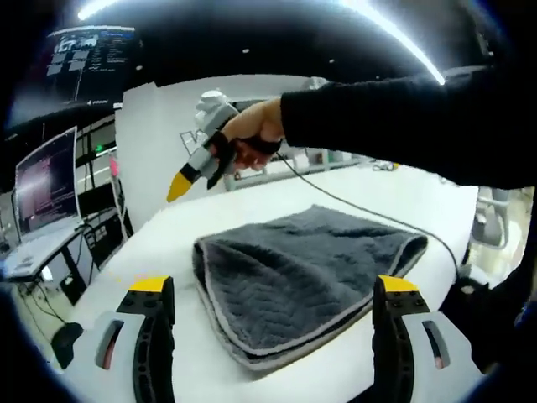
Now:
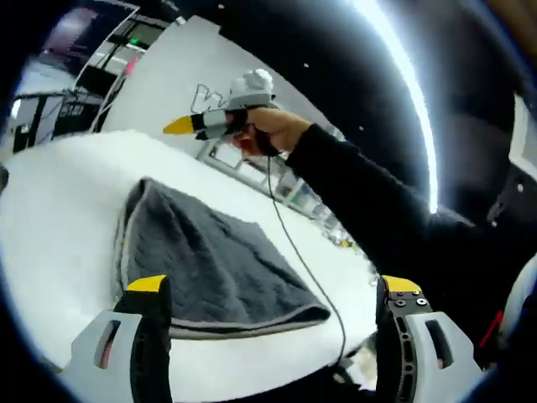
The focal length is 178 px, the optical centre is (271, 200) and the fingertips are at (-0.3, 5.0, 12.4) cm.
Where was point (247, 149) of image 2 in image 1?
[253, 162]
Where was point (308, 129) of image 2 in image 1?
[281, 104]
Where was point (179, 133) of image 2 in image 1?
[184, 192]
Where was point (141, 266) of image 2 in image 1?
[240, 315]
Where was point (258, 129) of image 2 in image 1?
[245, 139]
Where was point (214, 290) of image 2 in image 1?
[316, 292]
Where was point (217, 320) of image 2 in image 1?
[334, 315]
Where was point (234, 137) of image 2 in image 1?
[235, 162]
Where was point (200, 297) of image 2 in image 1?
[307, 306]
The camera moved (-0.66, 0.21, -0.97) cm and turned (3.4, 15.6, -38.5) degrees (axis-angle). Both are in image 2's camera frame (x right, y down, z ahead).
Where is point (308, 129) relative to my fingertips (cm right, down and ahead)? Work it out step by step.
Match in image 1: (281, 104)
Lens distortion: too large to triangulate
Estimated depth ~ 26.5 cm
Right of the camera ~ 5.9 cm
Down from the camera ~ -11.4 cm
From the fingertips = (right, down, depth) - fingertips = (5.9, -11.4, 26.5) - (-0.3, 5.0, 12.4) = (6.2, -16.4, 14.1) cm
Between the fingers? no
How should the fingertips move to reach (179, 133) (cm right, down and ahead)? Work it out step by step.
Match in image 1: (184, 192)
Lens distortion: too large to triangulate
Estimated depth ~ 23.6 cm
Right of the camera ~ -14.2 cm
Down from the camera ~ -10.4 cm
From the fingertips = (right, down, depth) - fingertips = (-14.2, -10.4, 23.6) - (-0.3, 5.0, 12.4) = (-13.9, -15.4, 11.2) cm
Between the fingers? no
